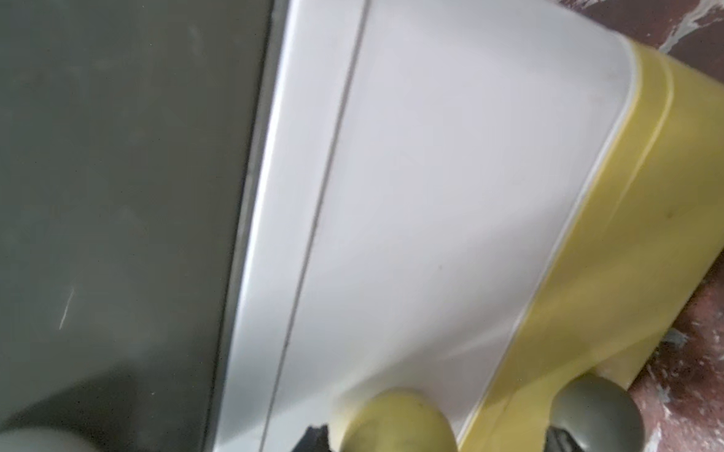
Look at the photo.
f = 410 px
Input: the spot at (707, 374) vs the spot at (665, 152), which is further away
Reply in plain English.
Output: I think the spot at (707, 374).
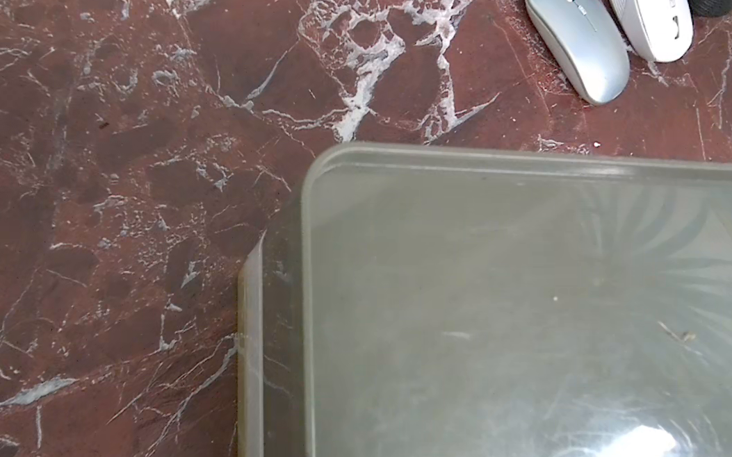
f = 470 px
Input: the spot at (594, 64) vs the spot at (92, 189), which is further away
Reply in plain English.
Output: I think the spot at (594, 64).
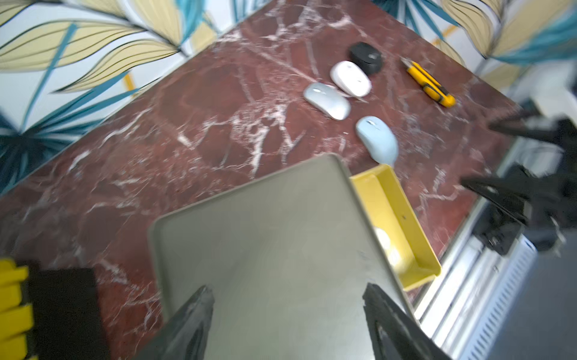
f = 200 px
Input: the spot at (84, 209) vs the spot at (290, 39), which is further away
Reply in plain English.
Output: I think the spot at (290, 39).
